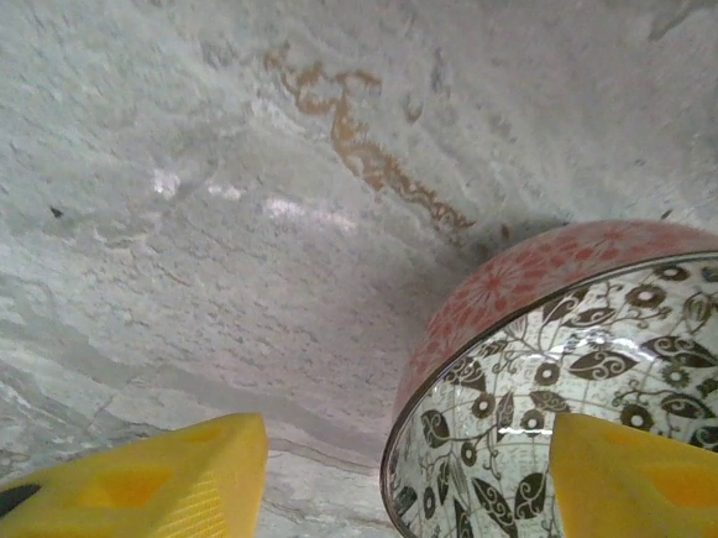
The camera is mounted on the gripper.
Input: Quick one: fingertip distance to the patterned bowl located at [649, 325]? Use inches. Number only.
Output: 3.9
